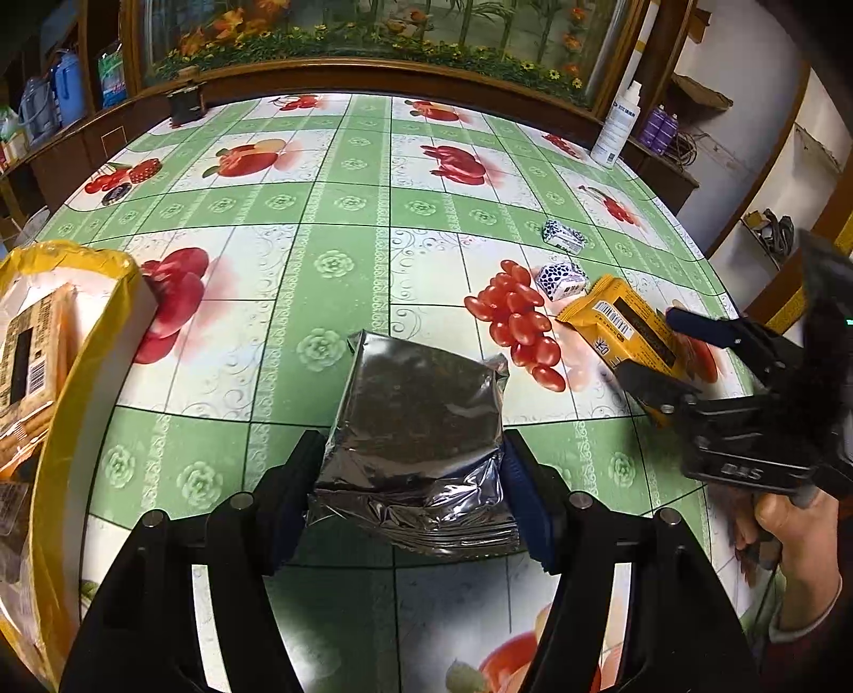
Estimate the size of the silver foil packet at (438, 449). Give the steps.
True size ~ 5.7 cm
Edge pixels: (331, 431), (501, 461)
Size in the image = sqrt((501 - 331)**2 + (461 - 431)**2) = 173 px
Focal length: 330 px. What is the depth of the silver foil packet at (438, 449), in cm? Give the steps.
Distance = focal length * true size / size in the image = 330 * 5.7 / 173 = 10.9 cm
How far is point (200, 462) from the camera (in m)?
0.11
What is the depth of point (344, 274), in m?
0.18
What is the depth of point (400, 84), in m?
0.83
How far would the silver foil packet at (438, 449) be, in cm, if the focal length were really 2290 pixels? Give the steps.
Distance = focal length * true size / size in the image = 2290 * 5.7 / 173 = 75.5 cm
